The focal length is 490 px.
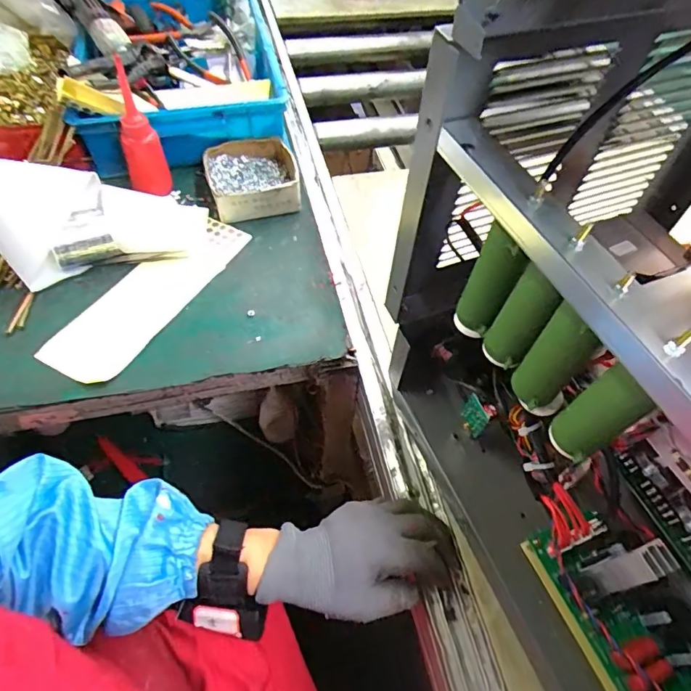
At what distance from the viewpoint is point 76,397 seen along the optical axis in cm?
46.3

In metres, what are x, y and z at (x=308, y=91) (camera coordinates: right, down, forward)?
(-0.067, -0.459, 0.882)

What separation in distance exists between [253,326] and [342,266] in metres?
0.155

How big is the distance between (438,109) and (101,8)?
641mm

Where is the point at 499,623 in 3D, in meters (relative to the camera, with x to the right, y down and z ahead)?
(0.126, 0.228, 0.401)

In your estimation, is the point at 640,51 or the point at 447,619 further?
the point at 447,619

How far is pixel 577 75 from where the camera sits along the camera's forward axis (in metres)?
0.332

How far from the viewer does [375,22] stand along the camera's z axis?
1.055 m

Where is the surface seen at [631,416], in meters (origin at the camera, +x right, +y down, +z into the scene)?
(0.152, 0.038, 0.261)

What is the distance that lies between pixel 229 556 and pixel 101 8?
0.747m

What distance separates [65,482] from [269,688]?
0.339 meters

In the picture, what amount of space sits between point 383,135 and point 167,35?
358mm

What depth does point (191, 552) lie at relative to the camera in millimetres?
363

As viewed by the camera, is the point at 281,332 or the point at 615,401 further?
the point at 281,332

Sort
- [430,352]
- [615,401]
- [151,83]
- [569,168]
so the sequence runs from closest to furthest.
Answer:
1. [615,401]
2. [569,168]
3. [430,352]
4. [151,83]

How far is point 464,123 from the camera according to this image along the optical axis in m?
0.323

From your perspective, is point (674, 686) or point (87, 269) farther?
point (87, 269)

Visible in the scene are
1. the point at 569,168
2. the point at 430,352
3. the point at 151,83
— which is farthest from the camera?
the point at 151,83

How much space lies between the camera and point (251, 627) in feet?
1.292

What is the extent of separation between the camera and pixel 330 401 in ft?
1.886

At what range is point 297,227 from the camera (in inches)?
24.49

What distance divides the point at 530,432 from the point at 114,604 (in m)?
0.336

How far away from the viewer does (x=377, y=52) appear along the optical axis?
1.017 m
